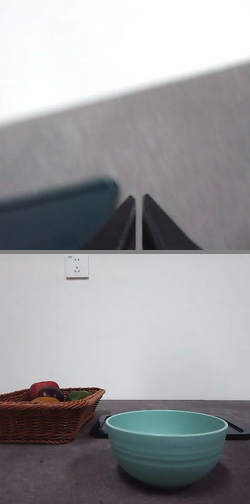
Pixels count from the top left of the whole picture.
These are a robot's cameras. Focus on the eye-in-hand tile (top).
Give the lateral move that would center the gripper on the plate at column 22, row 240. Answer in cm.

I'd say 14 cm to the left.

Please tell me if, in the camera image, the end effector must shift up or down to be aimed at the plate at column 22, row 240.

The gripper should go down.

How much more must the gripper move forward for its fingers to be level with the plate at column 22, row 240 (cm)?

Something like 19 cm.

